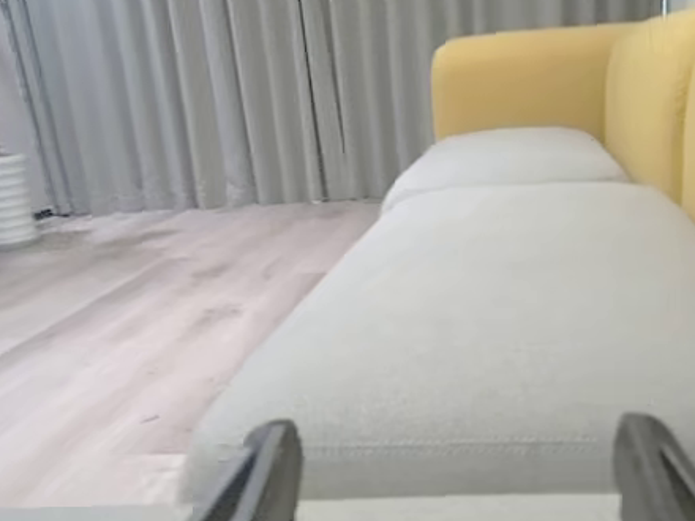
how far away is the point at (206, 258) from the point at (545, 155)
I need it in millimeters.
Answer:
1339
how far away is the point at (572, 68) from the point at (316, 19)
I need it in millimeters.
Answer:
1400
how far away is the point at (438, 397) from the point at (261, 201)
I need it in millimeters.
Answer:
3325
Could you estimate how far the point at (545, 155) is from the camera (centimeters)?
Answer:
199.7
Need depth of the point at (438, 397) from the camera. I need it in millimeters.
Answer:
607
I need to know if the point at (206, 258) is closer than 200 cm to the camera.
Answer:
nope
